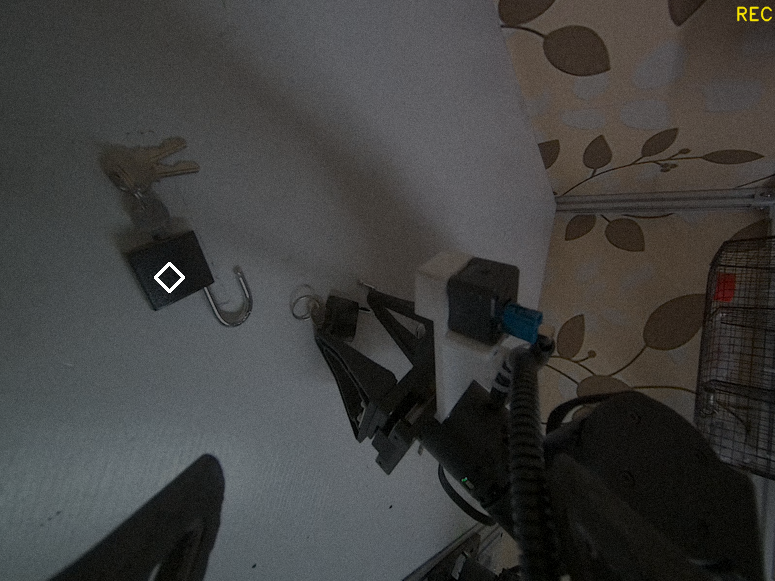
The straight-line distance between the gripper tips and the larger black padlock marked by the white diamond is 13.8 centimetres.
